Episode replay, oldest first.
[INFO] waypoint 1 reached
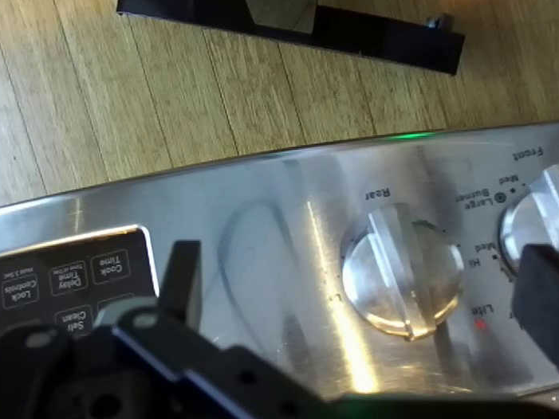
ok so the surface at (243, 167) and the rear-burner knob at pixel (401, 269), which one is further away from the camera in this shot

Looks like the surface at (243, 167).

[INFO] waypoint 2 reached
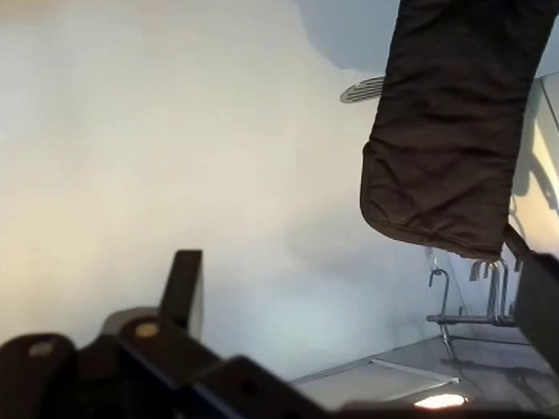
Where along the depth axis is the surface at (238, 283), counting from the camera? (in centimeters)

Roughly 90.4 cm.

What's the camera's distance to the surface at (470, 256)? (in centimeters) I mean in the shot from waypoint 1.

Around 27.0 cm.

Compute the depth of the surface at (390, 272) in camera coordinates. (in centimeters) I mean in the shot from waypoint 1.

Roughly 24.7 cm.

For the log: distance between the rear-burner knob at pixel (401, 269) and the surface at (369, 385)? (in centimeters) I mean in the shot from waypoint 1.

5.6 cm or so.

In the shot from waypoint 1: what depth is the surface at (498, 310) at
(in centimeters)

Somewhere near 26.5 cm.

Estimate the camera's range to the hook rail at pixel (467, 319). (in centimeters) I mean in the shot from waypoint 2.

75.7 cm or so.

